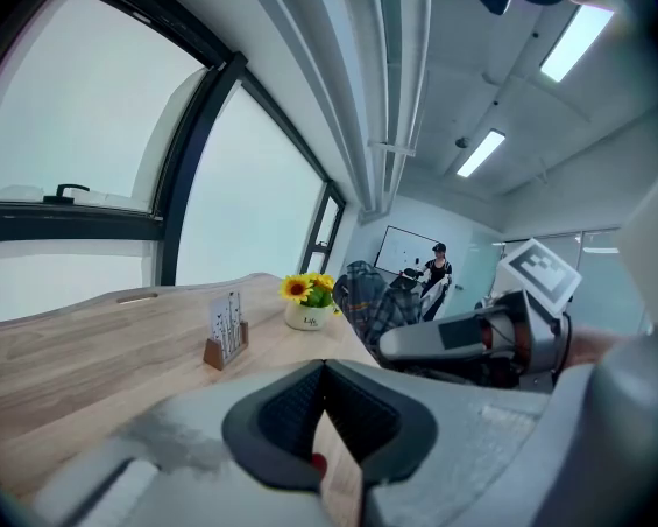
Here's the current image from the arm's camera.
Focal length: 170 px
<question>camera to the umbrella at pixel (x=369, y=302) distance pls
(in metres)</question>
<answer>The depth is 0.174 m.</answer>
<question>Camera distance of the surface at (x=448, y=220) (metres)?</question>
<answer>3.181 m from the camera.</answer>
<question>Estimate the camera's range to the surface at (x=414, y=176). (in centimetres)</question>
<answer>Close to 330.6 cm.</answer>
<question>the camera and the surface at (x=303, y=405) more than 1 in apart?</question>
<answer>Yes.</answer>
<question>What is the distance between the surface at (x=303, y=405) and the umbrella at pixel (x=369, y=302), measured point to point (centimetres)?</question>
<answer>Roughly 11.8 cm.</answer>
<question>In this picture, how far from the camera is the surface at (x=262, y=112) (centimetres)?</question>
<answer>It's 88.2 cm away.</answer>
